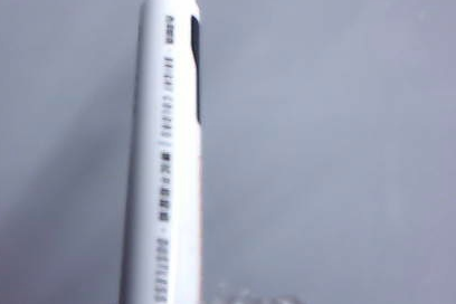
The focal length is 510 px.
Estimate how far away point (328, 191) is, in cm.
31.5
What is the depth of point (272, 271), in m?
0.366
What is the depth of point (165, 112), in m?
0.104
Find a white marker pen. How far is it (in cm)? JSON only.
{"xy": [164, 178], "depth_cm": 9.8}
